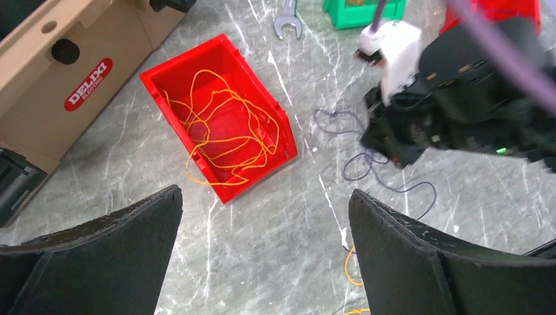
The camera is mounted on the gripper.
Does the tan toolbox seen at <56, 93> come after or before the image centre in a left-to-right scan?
Before.

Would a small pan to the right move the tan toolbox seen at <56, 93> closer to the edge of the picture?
Yes.

